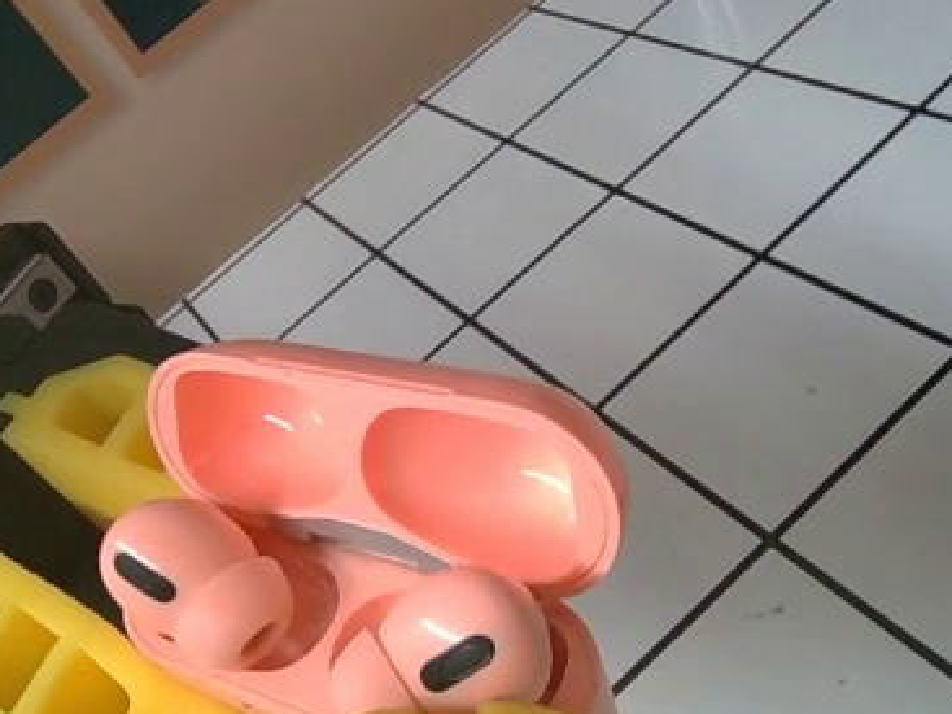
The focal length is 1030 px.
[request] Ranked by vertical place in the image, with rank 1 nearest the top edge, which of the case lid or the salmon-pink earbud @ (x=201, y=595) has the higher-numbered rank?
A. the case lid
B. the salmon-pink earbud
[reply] B
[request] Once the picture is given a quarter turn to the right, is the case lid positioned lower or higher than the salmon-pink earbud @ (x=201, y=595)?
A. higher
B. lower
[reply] B
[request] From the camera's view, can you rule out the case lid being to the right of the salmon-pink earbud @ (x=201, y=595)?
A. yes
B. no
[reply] B
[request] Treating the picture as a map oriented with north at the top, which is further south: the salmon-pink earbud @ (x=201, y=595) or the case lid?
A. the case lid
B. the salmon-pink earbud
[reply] B
